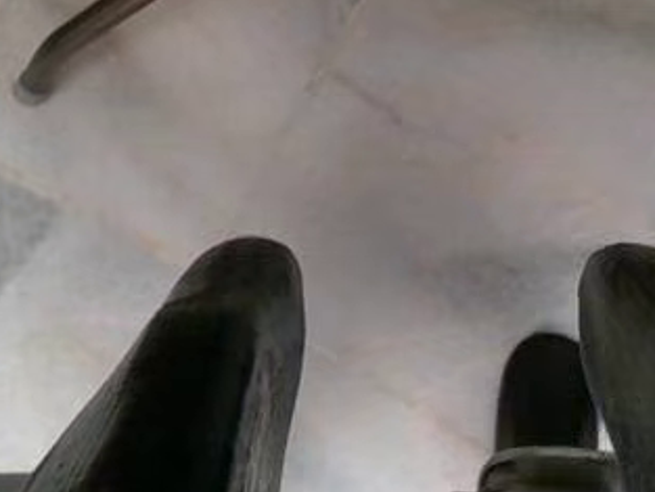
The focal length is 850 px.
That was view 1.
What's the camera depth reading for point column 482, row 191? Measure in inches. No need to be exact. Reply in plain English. 25 inches.
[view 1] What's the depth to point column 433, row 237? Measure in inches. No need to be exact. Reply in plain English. 25 inches or so.
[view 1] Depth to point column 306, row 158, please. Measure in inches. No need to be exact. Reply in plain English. 26 inches or so.
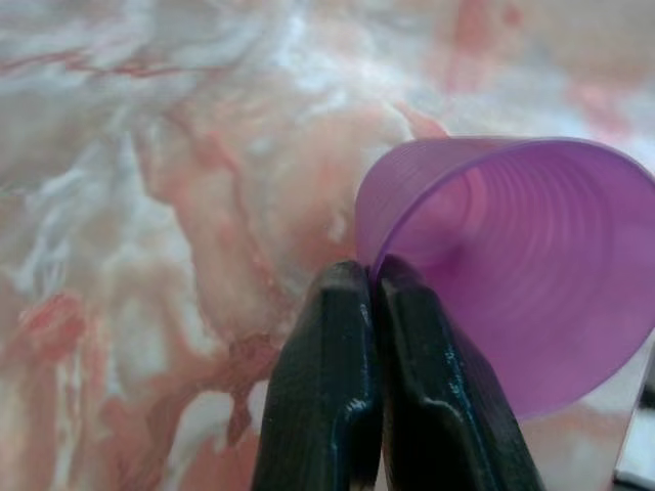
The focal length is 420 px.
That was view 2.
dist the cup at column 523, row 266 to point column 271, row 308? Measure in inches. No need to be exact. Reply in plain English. About 4 inches.
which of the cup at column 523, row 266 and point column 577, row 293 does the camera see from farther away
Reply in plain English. The cup at column 523, row 266 is further away.
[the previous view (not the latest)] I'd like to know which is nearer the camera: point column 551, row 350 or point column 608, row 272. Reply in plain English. Point column 608, row 272 is closest.
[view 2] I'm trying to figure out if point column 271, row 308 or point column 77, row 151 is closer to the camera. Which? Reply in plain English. The closer one is point column 271, row 308.
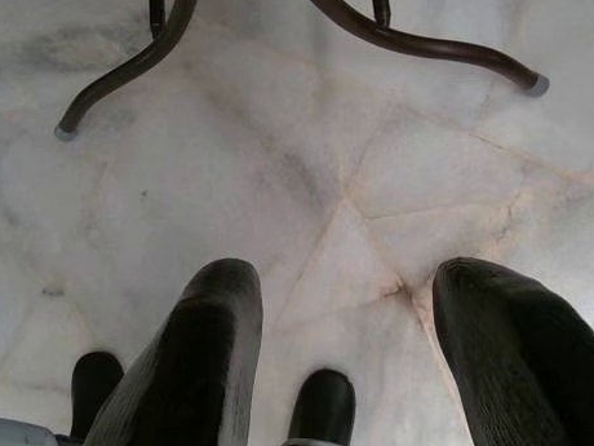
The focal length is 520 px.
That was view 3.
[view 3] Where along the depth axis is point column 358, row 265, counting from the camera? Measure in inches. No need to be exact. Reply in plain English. I'd estimate 26 inches.
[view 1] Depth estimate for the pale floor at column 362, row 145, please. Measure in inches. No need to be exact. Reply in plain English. 26 inches.
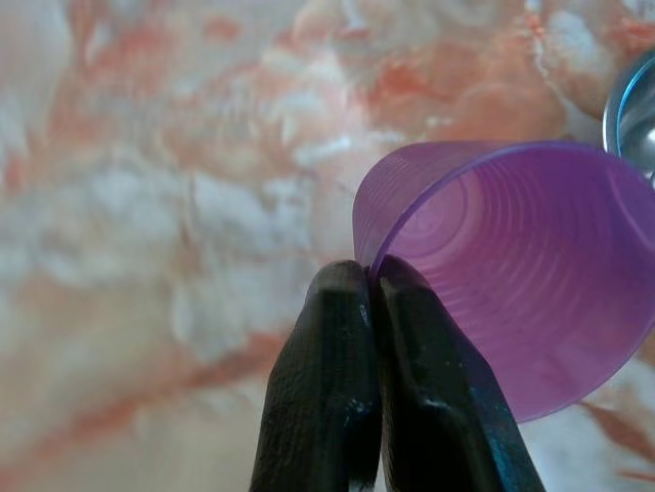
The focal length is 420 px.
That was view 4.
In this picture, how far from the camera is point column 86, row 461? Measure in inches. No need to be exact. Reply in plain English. 8 inches.
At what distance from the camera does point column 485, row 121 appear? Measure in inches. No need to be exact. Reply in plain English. Depth: 10 inches.
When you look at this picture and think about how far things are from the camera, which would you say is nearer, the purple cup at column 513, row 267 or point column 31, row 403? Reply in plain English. The purple cup at column 513, row 267, by the look of it.
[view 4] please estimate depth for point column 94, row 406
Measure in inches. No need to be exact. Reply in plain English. Its depth is about 8 inches.
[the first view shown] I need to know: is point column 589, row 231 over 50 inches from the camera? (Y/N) N
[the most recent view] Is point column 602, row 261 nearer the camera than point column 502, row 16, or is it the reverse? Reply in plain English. Closer: point column 602, row 261
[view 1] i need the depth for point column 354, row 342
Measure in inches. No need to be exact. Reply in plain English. 26 inches, roughly.
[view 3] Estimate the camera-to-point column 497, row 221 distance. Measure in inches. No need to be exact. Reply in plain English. That's 26 inches.
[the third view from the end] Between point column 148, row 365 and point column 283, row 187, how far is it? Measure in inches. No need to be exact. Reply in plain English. Roughly 4 inches.
